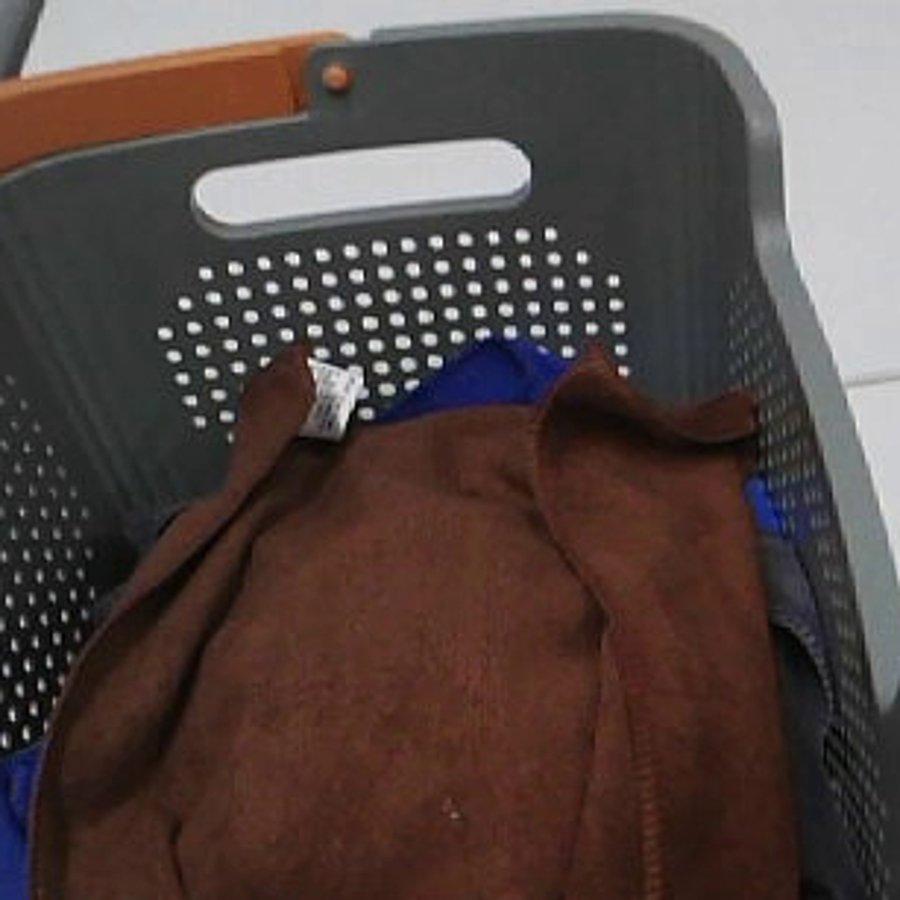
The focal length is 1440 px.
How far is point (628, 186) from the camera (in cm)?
50.2
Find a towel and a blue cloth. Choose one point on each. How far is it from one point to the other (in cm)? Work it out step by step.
Towel: pixel (414, 760), depth ≈ 34.7 cm
Blue cloth: pixel (470, 376), depth ≈ 53.9 cm
Gap across the image ≈ 12.8 cm
Depth gap = 53.9 - 34.7 = 19.2 cm
Total distance = √(gap across the image² + depth gap²) = √(12.8² + 19.2²) = 23.1 cm
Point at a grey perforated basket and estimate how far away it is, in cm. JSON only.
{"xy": [617, 174], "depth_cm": 50.0}
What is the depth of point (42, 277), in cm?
49.2
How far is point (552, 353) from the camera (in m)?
0.549
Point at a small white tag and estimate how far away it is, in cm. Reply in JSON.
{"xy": [329, 397], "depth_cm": 51.7}
